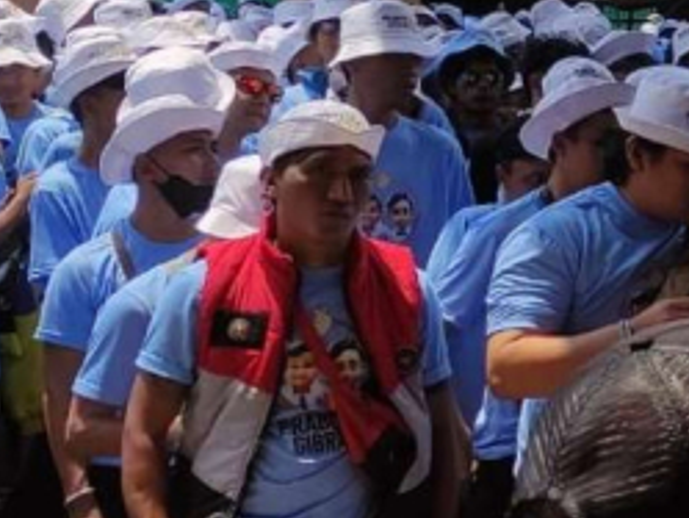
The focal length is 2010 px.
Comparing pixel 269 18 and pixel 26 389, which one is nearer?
pixel 26 389

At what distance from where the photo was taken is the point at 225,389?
425 cm

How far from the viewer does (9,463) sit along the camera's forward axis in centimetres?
676

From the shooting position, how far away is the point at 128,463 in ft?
14.1

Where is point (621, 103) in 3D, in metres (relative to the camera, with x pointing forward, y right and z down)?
(5.37, 0.74, -0.42)

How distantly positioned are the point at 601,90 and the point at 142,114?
4.03ft

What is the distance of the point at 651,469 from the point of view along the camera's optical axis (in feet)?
5.65

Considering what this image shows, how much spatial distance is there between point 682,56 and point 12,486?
223 inches

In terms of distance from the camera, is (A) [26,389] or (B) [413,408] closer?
(B) [413,408]

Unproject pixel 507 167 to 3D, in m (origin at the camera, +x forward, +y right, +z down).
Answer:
(6.55, 0.53, -0.30)

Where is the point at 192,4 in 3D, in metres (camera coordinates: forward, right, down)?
(14.53, -1.10, -1.84)

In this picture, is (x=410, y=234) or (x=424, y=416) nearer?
(x=424, y=416)

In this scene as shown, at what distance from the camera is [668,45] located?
13140 millimetres

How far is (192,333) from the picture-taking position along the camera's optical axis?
4278mm

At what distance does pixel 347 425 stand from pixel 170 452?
38 cm

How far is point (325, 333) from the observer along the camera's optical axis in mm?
4318

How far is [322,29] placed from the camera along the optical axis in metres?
9.91

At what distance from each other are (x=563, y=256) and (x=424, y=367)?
40cm

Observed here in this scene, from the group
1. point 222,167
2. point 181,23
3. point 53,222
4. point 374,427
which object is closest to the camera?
point 374,427

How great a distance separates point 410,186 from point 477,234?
1.20 m

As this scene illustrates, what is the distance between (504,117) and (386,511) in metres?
3.96

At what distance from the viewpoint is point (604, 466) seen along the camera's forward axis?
5.75 ft

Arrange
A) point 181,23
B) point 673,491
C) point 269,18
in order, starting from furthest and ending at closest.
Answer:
point 269,18 > point 181,23 > point 673,491
